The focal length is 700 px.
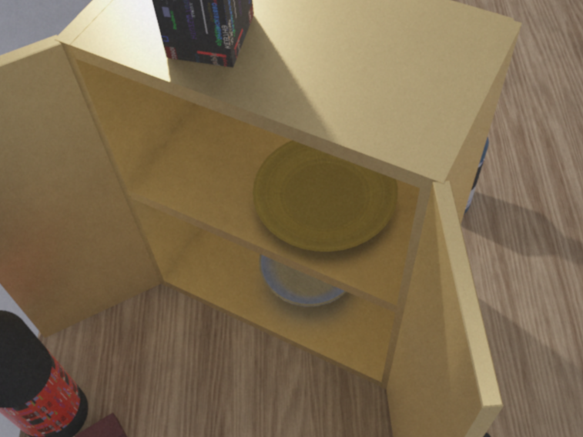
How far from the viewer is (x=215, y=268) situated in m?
1.06

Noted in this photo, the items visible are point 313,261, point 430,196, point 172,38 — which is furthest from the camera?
point 313,261

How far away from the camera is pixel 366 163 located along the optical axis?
1.906 ft

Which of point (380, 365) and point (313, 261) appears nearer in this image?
point (313, 261)

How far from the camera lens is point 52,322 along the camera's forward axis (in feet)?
3.28

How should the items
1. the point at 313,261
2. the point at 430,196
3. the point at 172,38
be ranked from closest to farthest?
the point at 430,196 → the point at 172,38 → the point at 313,261

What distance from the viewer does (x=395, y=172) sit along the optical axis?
572 millimetres

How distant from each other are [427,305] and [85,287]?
54.1cm

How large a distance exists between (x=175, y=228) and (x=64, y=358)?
9.66 inches

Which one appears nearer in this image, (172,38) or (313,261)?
(172,38)

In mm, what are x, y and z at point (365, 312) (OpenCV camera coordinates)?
(107, 136, 1007)

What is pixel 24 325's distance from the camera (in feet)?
2.54

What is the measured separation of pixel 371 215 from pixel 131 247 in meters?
0.35

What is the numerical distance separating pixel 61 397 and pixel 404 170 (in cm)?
54.9

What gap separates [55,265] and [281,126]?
449 millimetres

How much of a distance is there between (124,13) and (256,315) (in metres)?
0.49

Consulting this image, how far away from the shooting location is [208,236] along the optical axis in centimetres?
108.8

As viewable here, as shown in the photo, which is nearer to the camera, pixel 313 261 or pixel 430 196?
pixel 430 196

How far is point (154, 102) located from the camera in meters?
0.83

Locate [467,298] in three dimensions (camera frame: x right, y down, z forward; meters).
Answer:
(0.125, 0.057, 0.497)

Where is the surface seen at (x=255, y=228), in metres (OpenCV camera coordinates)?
(-0.042, 0.012, 0.814)

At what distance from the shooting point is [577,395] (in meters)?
0.95

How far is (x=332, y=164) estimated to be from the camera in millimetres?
857
